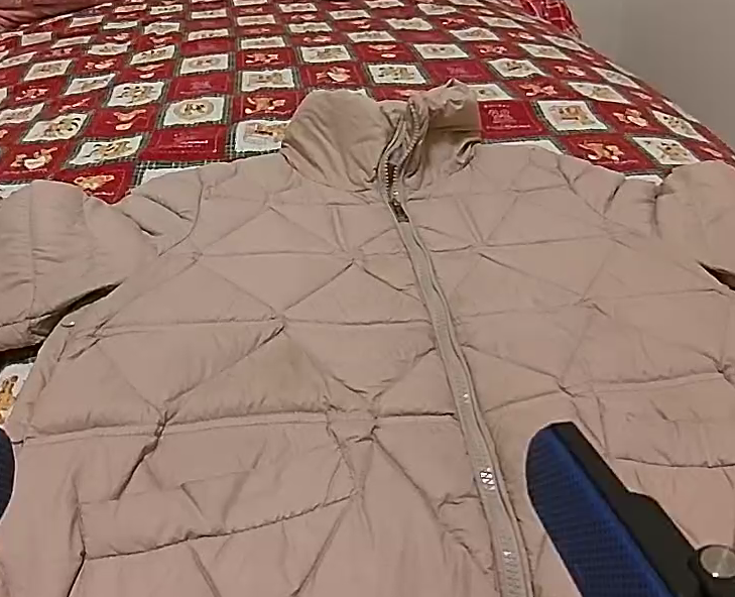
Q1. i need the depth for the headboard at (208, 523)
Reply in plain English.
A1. No headboard in view, so I can't say.

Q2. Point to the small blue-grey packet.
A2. I'd need a view that shows the small blue-grey packet, and this one doesn't.

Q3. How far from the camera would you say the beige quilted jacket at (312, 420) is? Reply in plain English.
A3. Roughly 317 millimeters.

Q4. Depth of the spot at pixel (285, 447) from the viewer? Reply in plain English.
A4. Depth: 301 millimeters.

